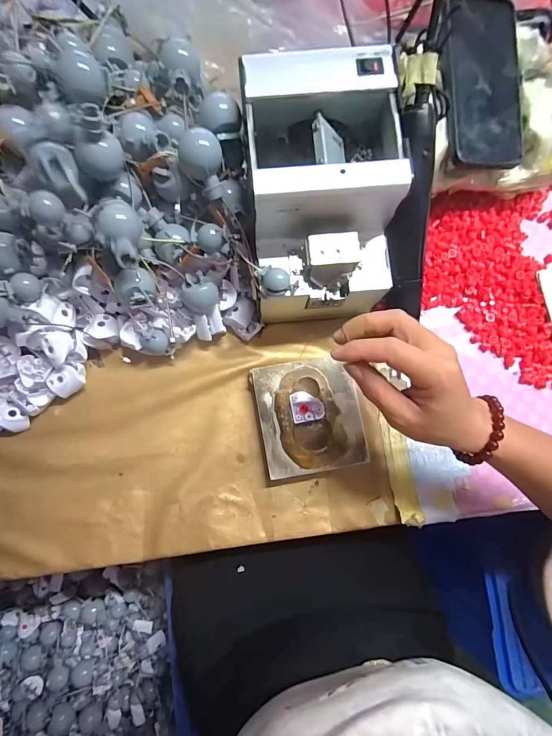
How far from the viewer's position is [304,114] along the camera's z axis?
0.33m

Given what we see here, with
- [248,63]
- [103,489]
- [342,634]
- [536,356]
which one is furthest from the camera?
[342,634]

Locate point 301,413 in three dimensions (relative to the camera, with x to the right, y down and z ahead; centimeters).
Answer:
(2.6, 4.8, 37.3)

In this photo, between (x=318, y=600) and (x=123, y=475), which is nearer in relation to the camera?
(x=123, y=475)

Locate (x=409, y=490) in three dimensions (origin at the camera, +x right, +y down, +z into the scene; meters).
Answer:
(0.144, 0.134, 0.391)

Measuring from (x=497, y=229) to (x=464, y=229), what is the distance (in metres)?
0.04

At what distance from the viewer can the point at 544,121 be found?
407mm

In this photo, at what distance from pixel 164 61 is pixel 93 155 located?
117mm

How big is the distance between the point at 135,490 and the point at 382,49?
462mm

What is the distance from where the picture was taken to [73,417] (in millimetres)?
391

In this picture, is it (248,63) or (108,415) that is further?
(108,415)

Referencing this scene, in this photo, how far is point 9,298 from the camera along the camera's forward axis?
33.0 cm

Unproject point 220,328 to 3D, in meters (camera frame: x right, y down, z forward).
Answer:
(-0.060, -0.041, 0.389)

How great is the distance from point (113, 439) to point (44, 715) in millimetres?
520

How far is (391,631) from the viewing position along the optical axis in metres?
0.49

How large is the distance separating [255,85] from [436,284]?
266 millimetres

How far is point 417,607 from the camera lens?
0.49 m

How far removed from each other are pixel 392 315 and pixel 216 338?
0.21 meters

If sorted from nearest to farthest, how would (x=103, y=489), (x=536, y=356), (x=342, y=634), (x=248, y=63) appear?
(x=248, y=63) → (x=103, y=489) → (x=536, y=356) → (x=342, y=634)

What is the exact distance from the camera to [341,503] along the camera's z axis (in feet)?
1.28

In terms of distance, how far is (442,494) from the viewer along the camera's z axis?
1.280 feet

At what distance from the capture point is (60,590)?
1.816ft

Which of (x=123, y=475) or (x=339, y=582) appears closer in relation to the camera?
(x=123, y=475)
